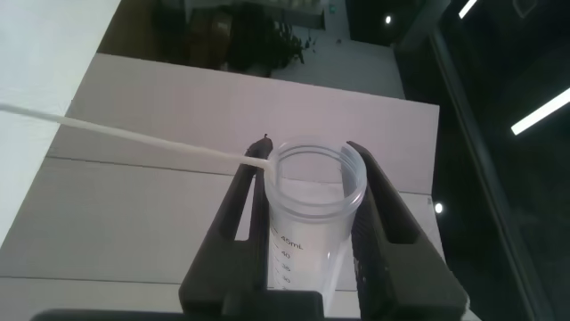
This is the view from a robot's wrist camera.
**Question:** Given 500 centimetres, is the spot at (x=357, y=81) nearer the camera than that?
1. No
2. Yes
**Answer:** 2

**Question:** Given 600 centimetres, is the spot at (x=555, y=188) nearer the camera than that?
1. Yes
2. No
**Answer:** 1

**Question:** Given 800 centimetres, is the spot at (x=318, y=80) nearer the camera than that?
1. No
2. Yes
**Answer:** 2

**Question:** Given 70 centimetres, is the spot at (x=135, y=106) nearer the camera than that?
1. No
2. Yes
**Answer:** 1

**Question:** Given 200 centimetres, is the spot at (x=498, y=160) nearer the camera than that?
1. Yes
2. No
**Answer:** 2

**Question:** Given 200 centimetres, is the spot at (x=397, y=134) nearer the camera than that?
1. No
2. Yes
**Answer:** 2

